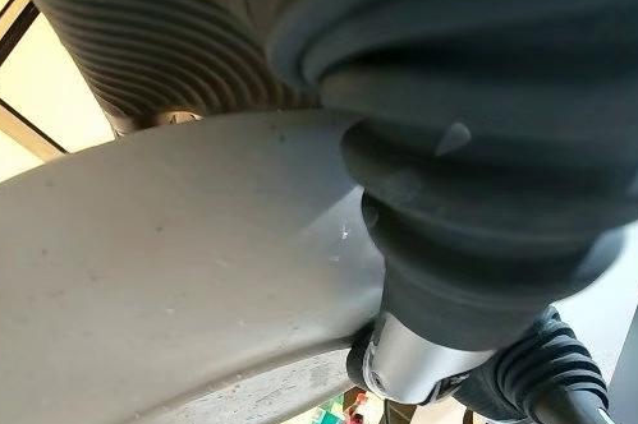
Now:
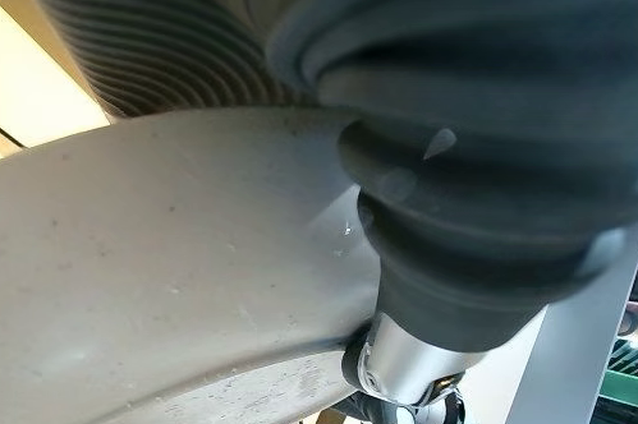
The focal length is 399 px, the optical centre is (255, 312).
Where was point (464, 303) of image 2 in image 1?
on the gripper
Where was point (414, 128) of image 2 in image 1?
on the gripper
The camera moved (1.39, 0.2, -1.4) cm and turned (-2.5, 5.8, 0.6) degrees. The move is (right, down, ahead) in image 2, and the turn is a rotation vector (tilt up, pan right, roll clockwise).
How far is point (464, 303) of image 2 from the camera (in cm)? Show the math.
In image 1: it moves with the camera, so can't triangulate
Depth by eye ~ 7.5 cm
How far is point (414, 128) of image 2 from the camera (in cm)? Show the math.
In image 1: it moves with the camera, so can't triangulate
Depth by eye ~ 5.6 cm
